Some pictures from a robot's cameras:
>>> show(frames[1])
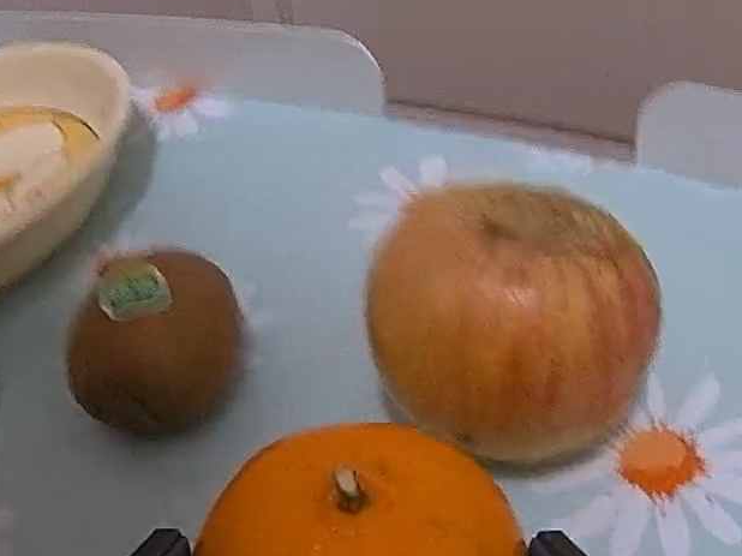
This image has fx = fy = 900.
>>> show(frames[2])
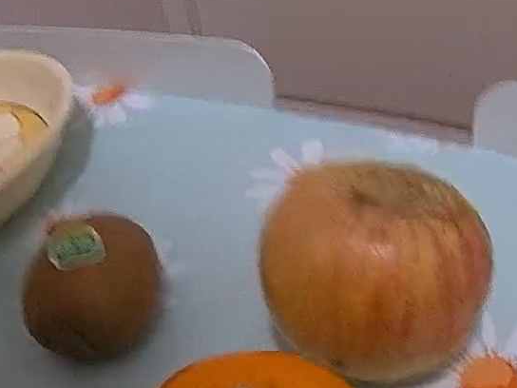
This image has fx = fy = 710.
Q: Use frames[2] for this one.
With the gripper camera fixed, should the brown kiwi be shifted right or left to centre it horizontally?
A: right
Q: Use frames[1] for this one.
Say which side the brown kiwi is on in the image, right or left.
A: left
